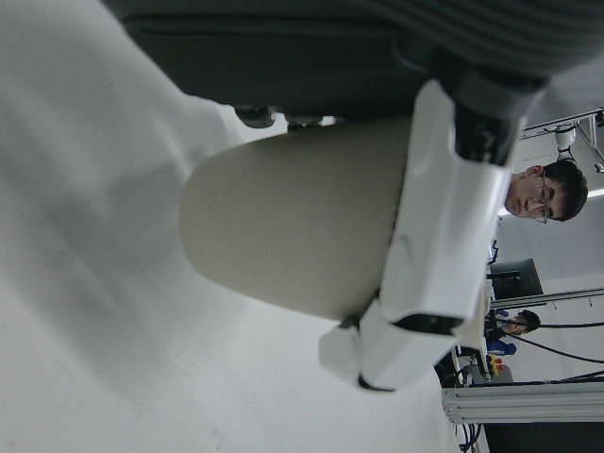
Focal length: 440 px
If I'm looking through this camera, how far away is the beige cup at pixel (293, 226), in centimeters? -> Roughly 11.5cm from the viewpoint.
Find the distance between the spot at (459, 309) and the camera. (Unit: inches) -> Somewhere near 3.3in.
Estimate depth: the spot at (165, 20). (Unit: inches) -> The depth is 3.0in.
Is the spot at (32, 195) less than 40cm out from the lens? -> yep
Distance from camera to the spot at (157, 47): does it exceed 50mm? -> yep
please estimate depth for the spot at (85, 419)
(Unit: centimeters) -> Maybe 15.6cm.
